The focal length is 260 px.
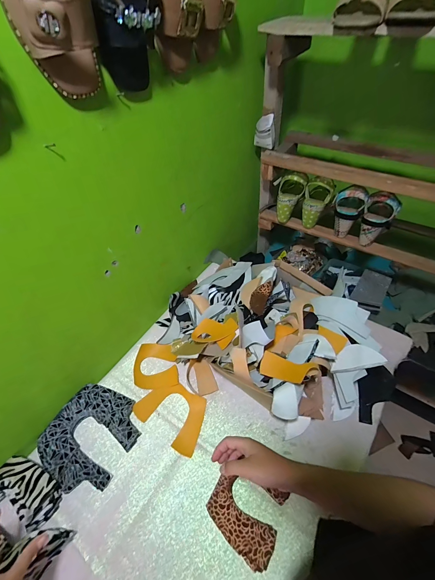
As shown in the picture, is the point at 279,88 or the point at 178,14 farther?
the point at 279,88

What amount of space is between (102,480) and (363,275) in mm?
945

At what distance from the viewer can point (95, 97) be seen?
39.4 centimetres

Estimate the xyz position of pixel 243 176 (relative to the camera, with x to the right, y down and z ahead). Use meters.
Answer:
(0.087, -0.380, 0.874)

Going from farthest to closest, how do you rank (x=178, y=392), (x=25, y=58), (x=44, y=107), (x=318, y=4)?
(x=318, y=4)
(x=178, y=392)
(x=44, y=107)
(x=25, y=58)

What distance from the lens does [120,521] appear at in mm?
504

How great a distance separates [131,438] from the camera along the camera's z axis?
0.572m

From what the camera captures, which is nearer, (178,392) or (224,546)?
(224,546)

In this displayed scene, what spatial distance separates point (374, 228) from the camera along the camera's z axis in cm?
70.6

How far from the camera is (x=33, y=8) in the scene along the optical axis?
0.270 m

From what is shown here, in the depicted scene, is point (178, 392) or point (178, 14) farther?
point (178, 392)

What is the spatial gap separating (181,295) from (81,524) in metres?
0.558

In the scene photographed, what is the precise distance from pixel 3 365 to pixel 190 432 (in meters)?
0.402

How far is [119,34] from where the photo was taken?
358 millimetres

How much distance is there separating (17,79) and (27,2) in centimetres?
7.8

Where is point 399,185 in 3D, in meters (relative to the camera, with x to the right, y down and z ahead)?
(0.431, -0.247, 0.616)

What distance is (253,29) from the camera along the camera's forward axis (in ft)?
2.006

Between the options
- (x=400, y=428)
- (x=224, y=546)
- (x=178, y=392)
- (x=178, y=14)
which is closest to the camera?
(x=178, y=14)

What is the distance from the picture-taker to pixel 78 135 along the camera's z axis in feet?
1.294

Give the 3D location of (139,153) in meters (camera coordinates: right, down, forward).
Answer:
(-0.152, -0.267, 0.508)

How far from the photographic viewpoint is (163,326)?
2.516ft

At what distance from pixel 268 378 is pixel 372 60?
3.087ft

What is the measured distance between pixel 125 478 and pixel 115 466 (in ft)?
0.103
